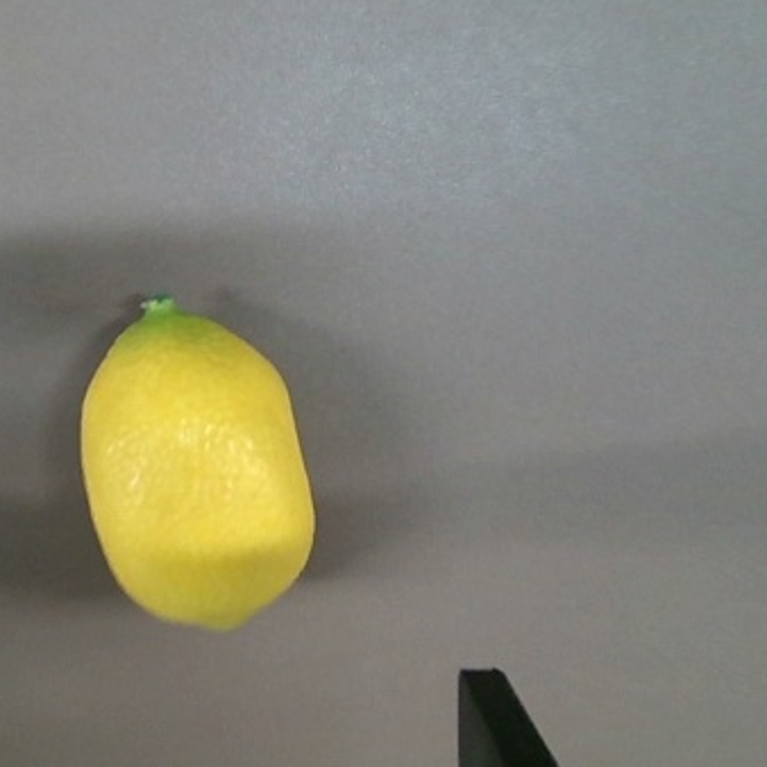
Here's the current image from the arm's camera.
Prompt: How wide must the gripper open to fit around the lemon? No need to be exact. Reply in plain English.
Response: Looks like 2 inches.

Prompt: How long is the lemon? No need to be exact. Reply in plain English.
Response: I'd say 4 inches.

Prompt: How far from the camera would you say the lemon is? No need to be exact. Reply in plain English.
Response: That's 9 inches.

